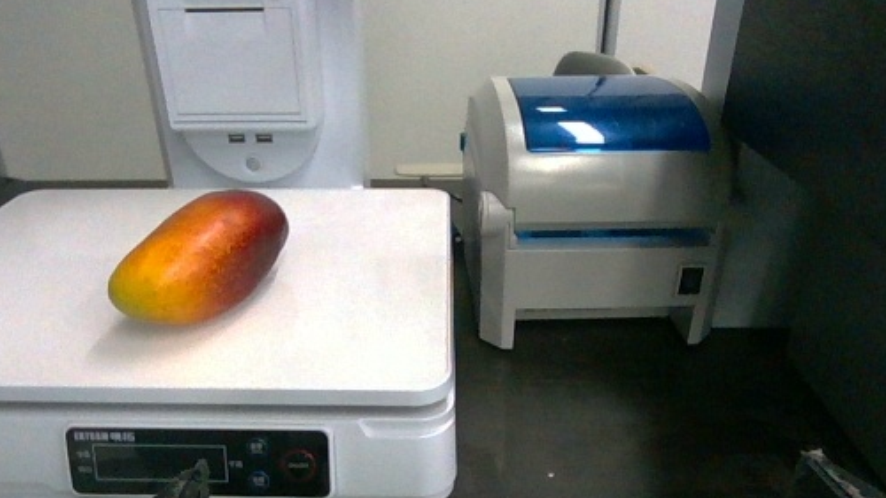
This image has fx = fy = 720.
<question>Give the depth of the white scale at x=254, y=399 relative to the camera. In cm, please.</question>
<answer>Somewhere near 34.7 cm.</answer>
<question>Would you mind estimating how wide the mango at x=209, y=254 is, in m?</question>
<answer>I'd estimate 0.057 m.</answer>
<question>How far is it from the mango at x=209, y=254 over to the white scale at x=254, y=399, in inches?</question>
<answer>Roughly 3.3 in in a straight line.</answer>
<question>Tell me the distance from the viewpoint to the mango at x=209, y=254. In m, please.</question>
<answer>Its depth is about 0.375 m.</answer>
